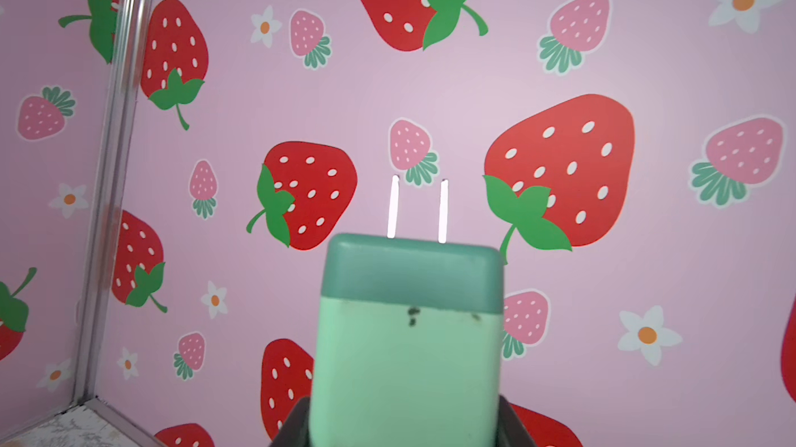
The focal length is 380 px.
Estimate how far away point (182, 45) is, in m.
0.694
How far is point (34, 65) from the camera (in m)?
0.607
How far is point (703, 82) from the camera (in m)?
0.415
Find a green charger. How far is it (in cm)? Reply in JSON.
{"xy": [411, 309], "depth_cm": 8.1}
